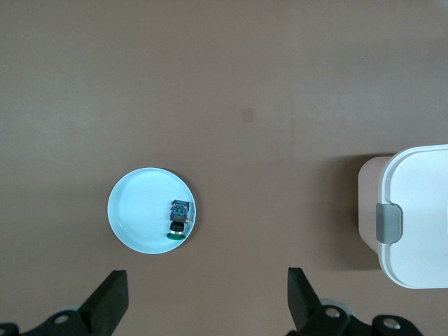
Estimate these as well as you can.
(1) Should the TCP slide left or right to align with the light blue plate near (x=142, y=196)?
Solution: left
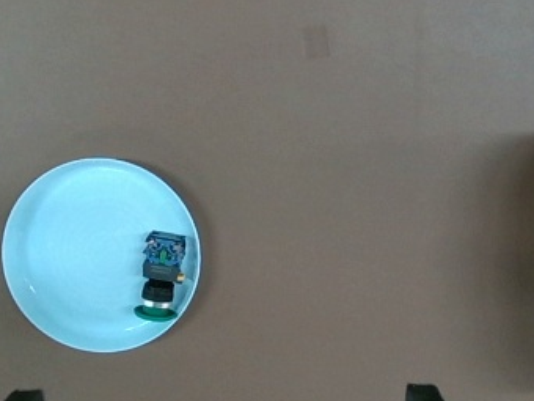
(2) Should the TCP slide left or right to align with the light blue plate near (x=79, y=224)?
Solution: left
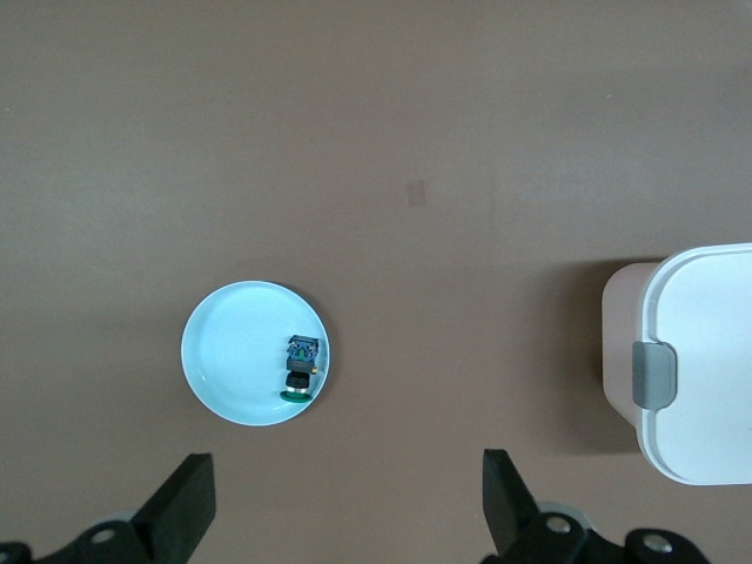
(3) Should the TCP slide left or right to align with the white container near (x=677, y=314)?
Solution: right
